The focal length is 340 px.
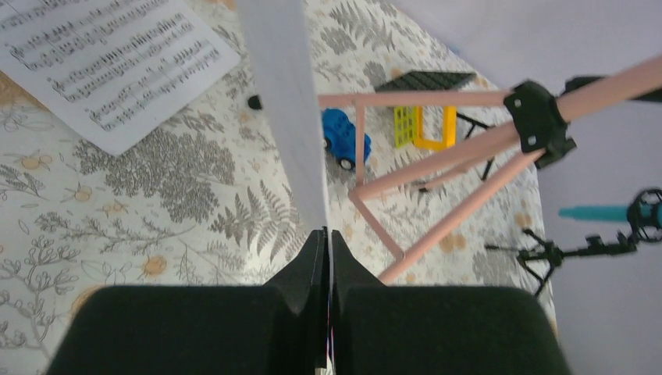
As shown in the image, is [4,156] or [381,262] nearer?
[4,156]

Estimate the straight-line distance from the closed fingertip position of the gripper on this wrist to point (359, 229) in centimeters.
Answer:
34.3

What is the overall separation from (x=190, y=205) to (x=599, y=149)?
953mm

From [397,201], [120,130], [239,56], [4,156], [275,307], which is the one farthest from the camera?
[397,201]

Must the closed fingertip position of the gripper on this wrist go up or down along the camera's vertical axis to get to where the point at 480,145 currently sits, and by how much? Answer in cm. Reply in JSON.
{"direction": "up", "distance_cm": 6.0}

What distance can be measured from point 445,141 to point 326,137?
221mm

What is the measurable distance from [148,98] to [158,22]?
10.3 cm

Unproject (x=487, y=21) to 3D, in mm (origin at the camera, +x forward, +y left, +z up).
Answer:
(717, -334, 366)

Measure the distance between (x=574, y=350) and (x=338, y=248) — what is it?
90.6cm

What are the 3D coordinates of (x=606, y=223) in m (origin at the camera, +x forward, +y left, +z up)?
(0.762, -0.630, -0.075)

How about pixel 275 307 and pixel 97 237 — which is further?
pixel 97 237

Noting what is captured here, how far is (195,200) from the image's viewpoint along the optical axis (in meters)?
0.37

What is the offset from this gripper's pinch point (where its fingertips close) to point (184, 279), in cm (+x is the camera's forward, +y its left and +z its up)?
(19.2, 14.9, -7.1)

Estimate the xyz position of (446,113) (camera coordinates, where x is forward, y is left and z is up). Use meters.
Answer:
(0.537, -0.183, 0.124)

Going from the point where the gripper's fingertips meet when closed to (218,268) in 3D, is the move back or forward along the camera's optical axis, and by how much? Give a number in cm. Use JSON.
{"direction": "forward", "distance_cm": 21.3}

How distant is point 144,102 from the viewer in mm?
362

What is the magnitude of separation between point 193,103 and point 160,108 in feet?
0.12

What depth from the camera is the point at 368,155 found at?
1.662 feet

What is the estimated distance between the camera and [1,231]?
0.27 meters

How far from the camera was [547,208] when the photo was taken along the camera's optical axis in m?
0.89

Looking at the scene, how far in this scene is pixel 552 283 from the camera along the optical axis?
0.82m

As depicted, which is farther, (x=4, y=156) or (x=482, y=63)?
(x=482, y=63)

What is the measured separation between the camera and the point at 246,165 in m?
0.41

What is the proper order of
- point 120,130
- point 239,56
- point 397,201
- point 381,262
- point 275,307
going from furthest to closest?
1. point 397,201
2. point 381,262
3. point 239,56
4. point 120,130
5. point 275,307

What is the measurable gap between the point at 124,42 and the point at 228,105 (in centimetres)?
12.6

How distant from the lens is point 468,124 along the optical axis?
0.74 m

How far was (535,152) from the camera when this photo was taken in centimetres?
25.7
